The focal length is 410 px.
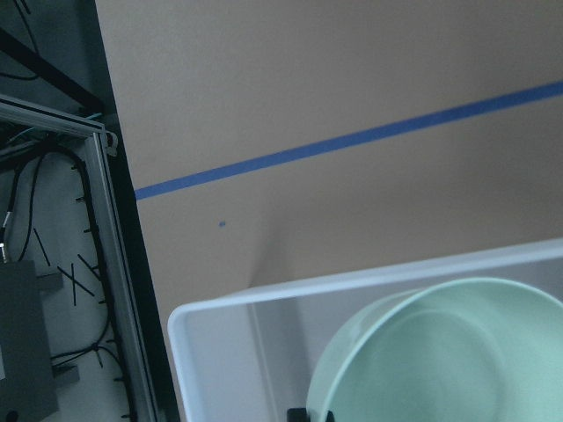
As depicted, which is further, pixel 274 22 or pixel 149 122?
pixel 149 122

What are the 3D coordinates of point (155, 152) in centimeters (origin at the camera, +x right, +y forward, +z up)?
(-11.3, 36.4, 5.4)

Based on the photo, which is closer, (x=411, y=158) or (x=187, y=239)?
(x=411, y=158)

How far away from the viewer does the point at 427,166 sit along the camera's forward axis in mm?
295

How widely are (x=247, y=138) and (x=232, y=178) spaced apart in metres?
0.04

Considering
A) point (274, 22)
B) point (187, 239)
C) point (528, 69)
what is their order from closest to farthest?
point (528, 69) < point (274, 22) < point (187, 239)

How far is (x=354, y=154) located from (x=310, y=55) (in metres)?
0.09

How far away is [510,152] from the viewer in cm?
27.9

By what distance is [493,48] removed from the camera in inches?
11.10

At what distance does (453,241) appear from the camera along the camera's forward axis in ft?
0.95

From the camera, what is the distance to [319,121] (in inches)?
12.53

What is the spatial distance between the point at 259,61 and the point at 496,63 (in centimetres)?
17.5

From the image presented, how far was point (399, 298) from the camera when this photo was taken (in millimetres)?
184

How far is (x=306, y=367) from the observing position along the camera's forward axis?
321 millimetres

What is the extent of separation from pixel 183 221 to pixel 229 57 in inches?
5.68

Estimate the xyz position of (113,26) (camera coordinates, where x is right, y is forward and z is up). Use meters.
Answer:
(-0.154, 0.375, 0.172)

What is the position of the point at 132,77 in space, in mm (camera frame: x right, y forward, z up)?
(-135, 370, 123)

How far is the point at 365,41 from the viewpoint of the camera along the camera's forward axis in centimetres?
30.8

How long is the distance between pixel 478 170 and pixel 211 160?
20.7 cm

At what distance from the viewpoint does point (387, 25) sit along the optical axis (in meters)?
0.30

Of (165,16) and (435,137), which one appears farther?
(165,16)

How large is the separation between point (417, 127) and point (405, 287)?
11.7cm

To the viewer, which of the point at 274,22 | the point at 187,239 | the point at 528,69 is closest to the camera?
the point at 528,69
